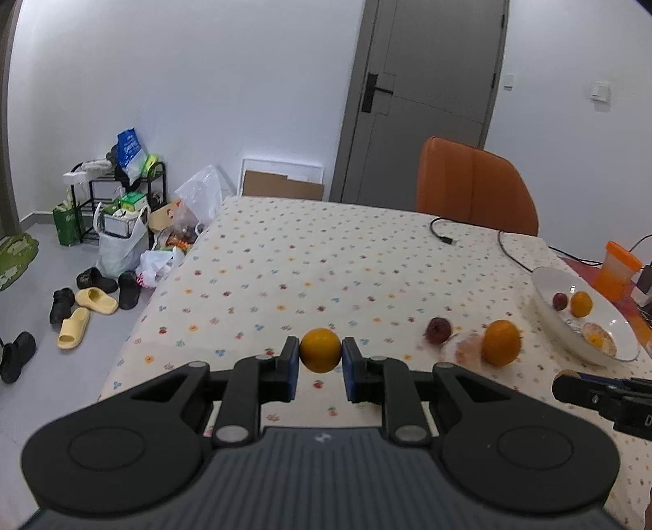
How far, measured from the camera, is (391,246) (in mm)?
429

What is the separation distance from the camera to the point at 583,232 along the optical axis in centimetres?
90.9

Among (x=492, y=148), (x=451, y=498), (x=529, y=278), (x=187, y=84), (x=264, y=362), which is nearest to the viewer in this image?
(x=451, y=498)

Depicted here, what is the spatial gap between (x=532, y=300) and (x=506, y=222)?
511 mm

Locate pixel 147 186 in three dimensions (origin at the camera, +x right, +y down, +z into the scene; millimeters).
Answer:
(-991, -441, 1459)

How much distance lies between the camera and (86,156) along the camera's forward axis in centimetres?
146.7

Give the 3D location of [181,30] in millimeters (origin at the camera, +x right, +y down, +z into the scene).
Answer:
(-805, -1327, 1187)

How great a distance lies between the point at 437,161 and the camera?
2.149 ft

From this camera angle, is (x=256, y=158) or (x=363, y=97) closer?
(x=363, y=97)

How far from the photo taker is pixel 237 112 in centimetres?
149.2

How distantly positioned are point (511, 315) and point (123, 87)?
207.6 cm

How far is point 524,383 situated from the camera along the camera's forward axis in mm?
228

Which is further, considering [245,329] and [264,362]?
[245,329]

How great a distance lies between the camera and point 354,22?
1269mm

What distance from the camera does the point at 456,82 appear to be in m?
1.44

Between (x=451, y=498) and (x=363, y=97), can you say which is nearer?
(x=451, y=498)

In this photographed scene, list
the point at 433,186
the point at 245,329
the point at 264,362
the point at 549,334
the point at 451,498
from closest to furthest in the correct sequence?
the point at 451,498 < the point at 264,362 < the point at 245,329 < the point at 549,334 < the point at 433,186

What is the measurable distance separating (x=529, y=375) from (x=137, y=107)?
2038mm

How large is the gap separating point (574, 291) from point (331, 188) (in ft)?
4.94

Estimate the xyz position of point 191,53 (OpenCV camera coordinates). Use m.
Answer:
(-0.740, -1.185, 1.276)

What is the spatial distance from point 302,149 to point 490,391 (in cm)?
171.8

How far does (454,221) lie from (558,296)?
0.921 ft

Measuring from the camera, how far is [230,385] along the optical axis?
0.08 meters
